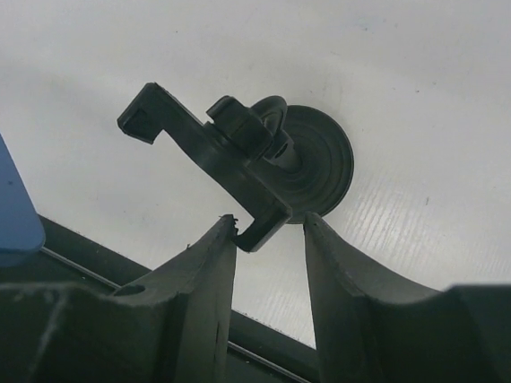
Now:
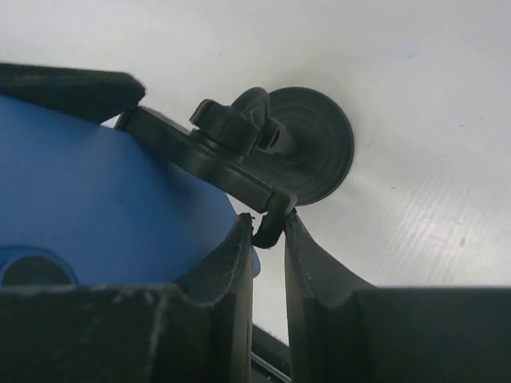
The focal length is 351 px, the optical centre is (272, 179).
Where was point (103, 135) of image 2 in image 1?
moved
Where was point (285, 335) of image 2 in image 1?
[262, 315]
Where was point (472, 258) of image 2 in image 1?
[437, 216]
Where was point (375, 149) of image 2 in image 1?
[339, 118]
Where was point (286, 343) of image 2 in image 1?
[263, 323]
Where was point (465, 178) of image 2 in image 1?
[425, 140]
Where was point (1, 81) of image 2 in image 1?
moved
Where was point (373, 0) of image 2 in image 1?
out of view
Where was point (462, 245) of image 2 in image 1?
[427, 204]
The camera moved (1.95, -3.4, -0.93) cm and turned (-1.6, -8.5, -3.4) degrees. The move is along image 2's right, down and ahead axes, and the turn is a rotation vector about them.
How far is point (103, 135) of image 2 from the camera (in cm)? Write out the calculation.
Match in image 1: it moved, so can't triangulate
Depth ≈ 12.0 cm
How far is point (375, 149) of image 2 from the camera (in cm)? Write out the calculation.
Match in image 1: (339, 118)
Lens distortion: small
Without the rotation = (339, 118) rotated by (1.6, 8.5, 3.4) degrees = (399, 111)
Disparity in y = 111 - 149 = -38 px
Pixels from centre = 111 - 179 = -68 px
Depth = (focal length · move down - pixels from centre · move ahead) / disparity = (351 · (-3.4) - (-68) · (-0.93)) / (-38) = (-1193.4 - 63.24) / (-38) = -1256.64 / (-38) = 33.1 cm
